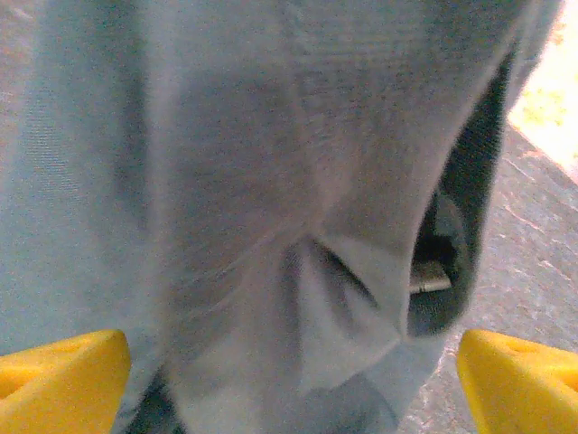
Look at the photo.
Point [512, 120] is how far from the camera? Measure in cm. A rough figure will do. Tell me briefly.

Roughly 47cm.

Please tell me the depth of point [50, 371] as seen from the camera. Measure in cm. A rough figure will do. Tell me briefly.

It's about 7cm away.

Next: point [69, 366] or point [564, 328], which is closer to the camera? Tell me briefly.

Point [69, 366] is nearer.

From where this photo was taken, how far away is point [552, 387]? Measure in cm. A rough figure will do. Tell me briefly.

Its depth is about 6cm.

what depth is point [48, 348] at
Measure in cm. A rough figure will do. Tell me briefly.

That's 8cm.

